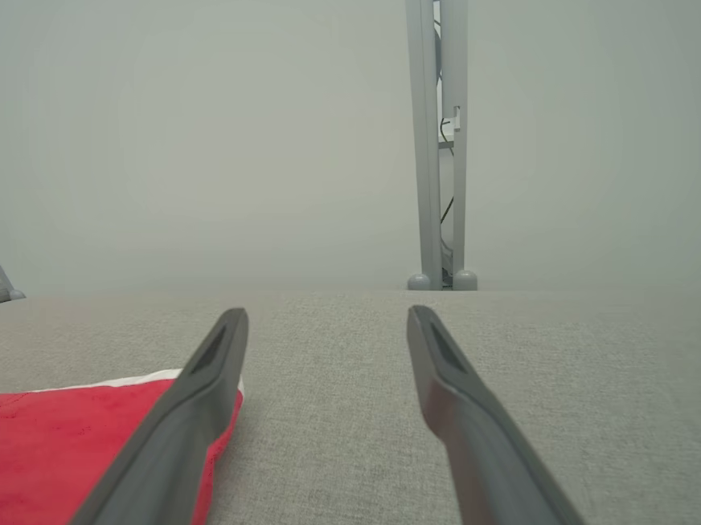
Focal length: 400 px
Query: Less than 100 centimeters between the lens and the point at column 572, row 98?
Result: yes
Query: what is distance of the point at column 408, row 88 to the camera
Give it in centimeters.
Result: 58.1 centimeters
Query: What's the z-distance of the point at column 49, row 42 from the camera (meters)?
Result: 0.629 meters
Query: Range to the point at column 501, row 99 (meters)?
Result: 0.570 meters
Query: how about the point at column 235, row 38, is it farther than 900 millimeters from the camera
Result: no
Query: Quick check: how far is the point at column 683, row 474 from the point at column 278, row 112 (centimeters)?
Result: 61.1 centimeters
